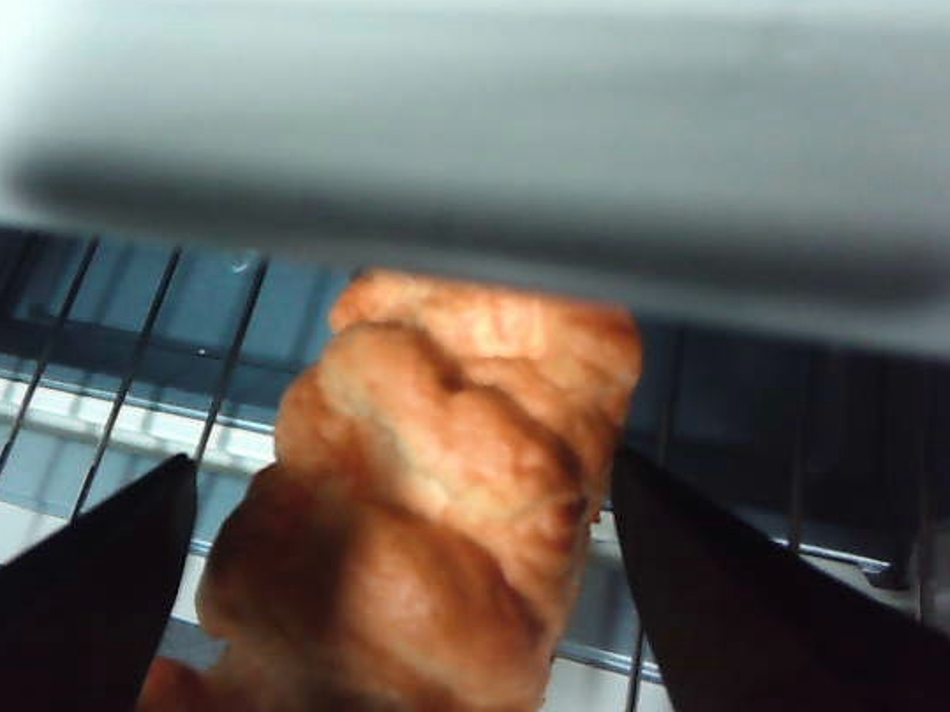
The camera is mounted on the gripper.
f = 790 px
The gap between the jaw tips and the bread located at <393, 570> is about 3.3cm.
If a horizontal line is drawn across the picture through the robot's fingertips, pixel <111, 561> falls below it.
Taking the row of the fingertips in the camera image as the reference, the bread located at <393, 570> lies below it.
